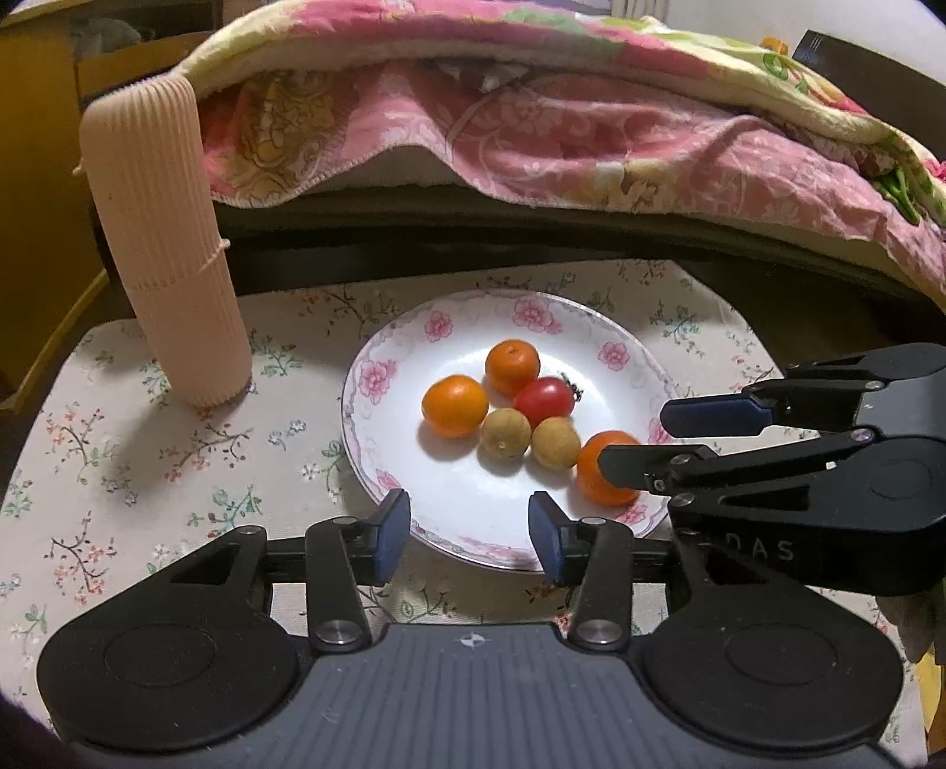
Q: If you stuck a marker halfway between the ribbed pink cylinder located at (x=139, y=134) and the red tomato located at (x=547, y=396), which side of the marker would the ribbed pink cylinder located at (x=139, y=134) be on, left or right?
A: Left.
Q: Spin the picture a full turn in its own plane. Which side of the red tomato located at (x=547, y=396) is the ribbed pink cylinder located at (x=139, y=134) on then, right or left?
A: Left.
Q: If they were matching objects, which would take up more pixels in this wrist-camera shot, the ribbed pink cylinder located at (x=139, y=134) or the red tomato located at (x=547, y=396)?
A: The ribbed pink cylinder.
